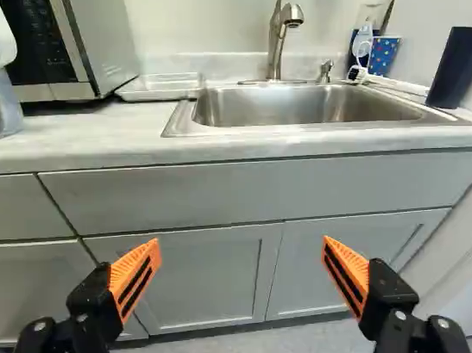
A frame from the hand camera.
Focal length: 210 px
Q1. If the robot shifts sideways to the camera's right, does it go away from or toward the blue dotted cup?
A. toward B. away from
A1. A.

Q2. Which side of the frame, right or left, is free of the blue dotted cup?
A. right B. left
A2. B.

